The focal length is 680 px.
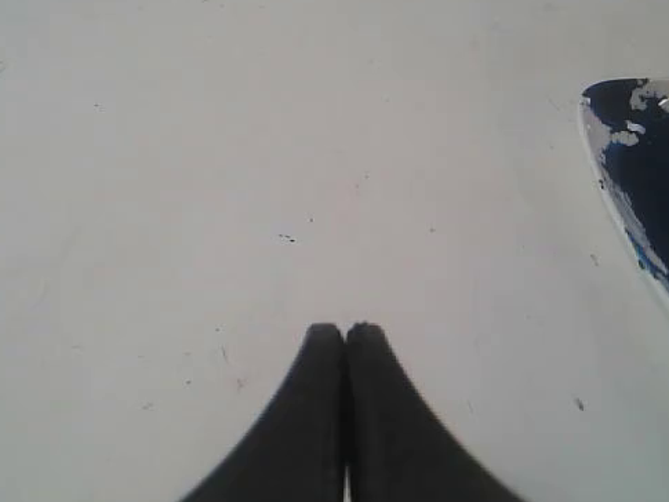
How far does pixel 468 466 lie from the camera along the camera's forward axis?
3.05 inches

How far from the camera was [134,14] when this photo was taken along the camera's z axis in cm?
47.9

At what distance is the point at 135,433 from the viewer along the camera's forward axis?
10.22 inches

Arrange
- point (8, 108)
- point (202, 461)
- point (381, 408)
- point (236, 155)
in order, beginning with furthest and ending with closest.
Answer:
point (8, 108) → point (236, 155) → point (202, 461) → point (381, 408)

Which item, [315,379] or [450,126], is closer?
[315,379]

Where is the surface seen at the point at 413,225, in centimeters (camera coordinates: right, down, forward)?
(3.8, -1.2, 32.7)

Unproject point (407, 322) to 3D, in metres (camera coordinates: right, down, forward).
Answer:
(0.031, 0.030, 0.289)

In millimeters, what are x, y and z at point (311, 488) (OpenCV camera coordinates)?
(-2, 24, 72)

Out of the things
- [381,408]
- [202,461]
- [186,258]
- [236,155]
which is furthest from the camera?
[236,155]

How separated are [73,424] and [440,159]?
0.214m

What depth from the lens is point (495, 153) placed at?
0.362 m

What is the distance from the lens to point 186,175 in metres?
0.357

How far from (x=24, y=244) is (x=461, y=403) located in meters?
0.214

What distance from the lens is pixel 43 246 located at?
32.5 cm

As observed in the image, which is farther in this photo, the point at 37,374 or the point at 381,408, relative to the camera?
the point at 37,374

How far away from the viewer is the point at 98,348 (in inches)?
11.22

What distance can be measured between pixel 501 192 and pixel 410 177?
4.6cm

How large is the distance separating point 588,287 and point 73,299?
0.737 ft

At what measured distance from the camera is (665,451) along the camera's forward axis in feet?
0.816

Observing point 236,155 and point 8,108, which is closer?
point 236,155

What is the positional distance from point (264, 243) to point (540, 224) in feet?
0.433

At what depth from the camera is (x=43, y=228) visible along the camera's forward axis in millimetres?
333

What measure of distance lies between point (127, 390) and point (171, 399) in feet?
0.060
